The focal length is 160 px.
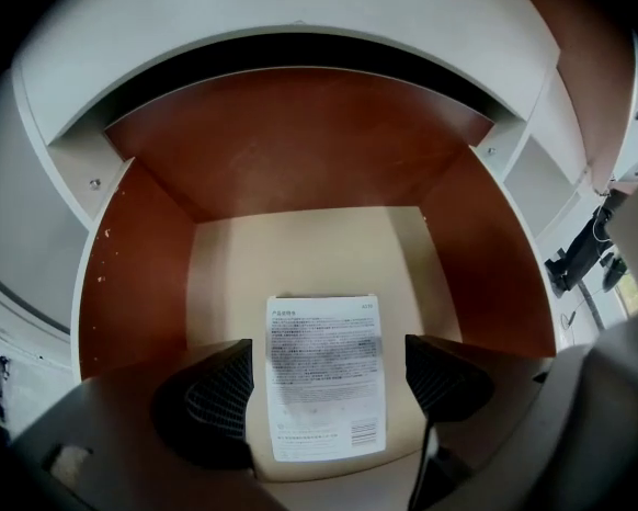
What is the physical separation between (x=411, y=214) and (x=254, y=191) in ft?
0.604

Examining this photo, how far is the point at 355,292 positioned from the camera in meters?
0.154

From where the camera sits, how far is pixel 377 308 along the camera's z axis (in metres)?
0.130

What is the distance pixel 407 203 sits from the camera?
0.618 feet

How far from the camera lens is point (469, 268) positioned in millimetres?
125

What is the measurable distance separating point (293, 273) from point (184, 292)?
0.108m

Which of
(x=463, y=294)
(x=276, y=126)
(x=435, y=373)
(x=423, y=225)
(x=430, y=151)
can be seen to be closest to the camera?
(x=435, y=373)

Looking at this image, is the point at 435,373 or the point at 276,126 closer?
the point at 435,373

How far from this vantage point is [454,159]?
119 millimetres

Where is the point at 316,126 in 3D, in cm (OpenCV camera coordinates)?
(-0.3, -8.6, 9.5)

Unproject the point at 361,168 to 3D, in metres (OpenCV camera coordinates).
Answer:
(0.036, -0.078, 0.135)

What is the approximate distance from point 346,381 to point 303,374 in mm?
34

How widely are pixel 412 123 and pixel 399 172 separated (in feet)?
0.178

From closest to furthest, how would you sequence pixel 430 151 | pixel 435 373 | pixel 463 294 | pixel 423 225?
pixel 435 373 → pixel 430 151 → pixel 463 294 → pixel 423 225

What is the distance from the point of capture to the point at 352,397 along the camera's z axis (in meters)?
0.103

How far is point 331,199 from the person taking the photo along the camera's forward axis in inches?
6.82

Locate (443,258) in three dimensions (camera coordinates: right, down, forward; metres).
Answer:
(0.143, 0.003, 0.162)

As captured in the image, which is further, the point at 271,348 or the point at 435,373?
the point at 271,348

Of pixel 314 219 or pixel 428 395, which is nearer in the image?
pixel 428 395

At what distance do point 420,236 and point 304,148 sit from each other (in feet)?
0.525

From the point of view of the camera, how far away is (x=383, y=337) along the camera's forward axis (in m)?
0.137

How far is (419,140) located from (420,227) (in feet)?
0.356

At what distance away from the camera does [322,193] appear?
164 millimetres
